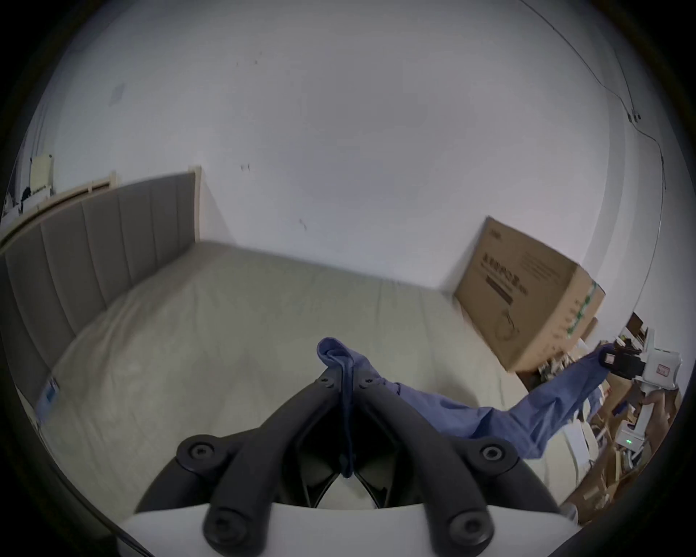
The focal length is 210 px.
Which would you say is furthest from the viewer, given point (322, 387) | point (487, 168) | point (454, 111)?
point (487, 168)

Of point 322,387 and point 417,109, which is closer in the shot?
point 322,387

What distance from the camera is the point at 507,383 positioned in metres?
0.55

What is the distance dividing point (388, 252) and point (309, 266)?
15.46 inches

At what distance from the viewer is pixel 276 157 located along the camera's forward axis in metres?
0.79

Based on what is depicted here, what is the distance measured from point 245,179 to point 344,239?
22.49 inches

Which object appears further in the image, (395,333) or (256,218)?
(256,218)

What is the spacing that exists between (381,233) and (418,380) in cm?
68.1

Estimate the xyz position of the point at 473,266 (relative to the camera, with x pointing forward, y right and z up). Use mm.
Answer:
(1004, 696, 71)

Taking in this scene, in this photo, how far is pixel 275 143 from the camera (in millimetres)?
754

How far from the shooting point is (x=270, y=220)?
92.5cm

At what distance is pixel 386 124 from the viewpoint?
0.72 meters

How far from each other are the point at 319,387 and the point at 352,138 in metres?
0.94

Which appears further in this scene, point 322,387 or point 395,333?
point 395,333

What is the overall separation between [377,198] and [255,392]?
86.8cm

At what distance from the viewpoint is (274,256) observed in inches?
38.34

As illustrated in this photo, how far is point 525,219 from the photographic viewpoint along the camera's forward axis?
35.48 inches

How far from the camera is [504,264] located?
2.549 feet

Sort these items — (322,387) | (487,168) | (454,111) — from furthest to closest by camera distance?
(487,168) > (454,111) > (322,387)

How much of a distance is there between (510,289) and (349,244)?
2.566 ft

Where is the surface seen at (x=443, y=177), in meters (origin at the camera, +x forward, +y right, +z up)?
(0.831, 0.450, 0.484)

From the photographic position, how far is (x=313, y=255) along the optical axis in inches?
39.99

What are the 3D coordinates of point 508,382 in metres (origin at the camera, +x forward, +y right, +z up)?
(0.558, 0.603, -0.389)
